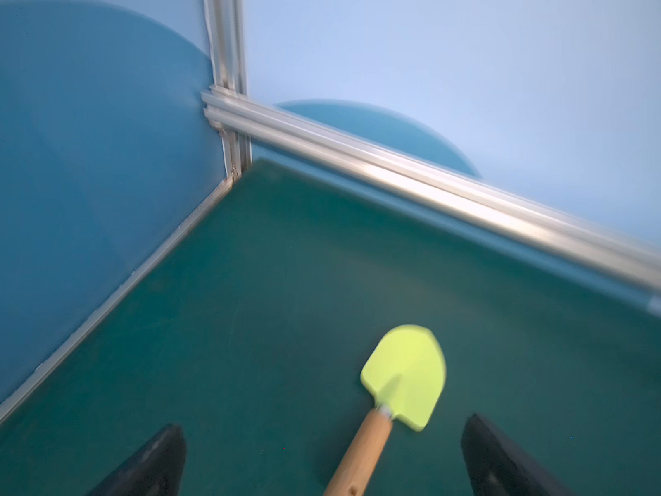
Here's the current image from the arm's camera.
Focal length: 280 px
<question>Need depth of the trowel at (x=404, y=377) from the camera. Use cm. No need to be exact.</question>
<answer>28cm from the camera.</answer>
<question>Which way to the trowel at (x=404, y=377) from the tool tip, left or right?</question>
<answer>I'd say right.</answer>
